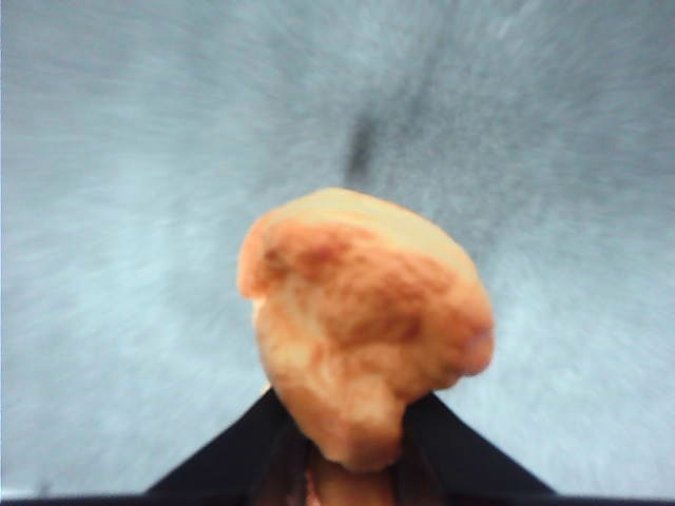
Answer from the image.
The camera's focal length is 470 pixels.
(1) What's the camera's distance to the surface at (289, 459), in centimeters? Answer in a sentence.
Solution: Seen from the camera, the surface at (289, 459) lies at a depth of 8.5 cm.
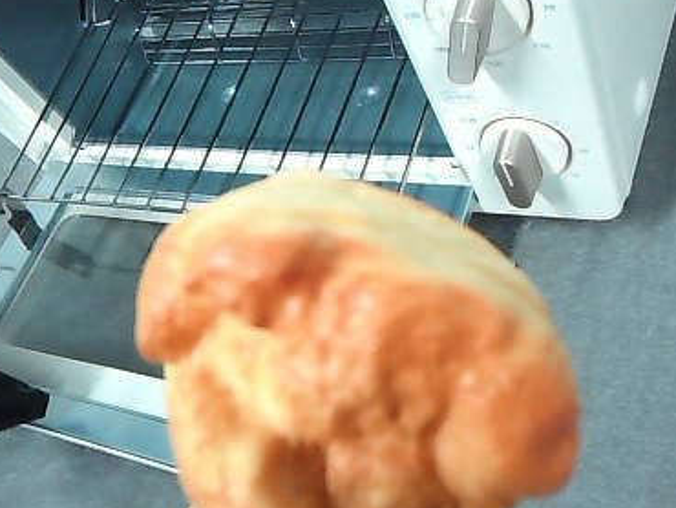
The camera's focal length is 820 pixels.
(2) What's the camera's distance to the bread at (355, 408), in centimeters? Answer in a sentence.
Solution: Seen from the camera, the bread at (355, 408) lies at a depth of 7.8 cm.
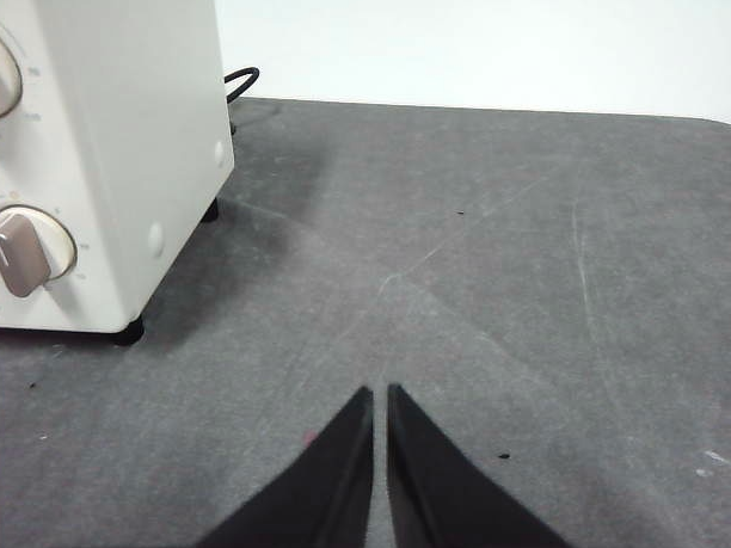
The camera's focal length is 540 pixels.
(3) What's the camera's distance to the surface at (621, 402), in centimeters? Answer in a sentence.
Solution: Seen from the camera, the surface at (621, 402) lies at a depth of 27.1 cm.
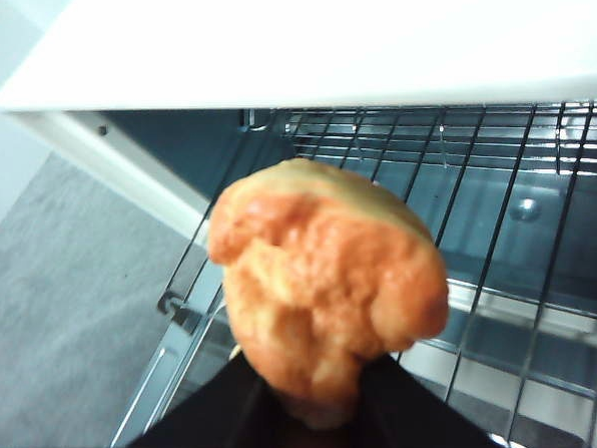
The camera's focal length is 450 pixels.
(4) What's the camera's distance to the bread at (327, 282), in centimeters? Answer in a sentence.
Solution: Seen from the camera, the bread at (327, 282) lies at a depth of 7.9 cm.
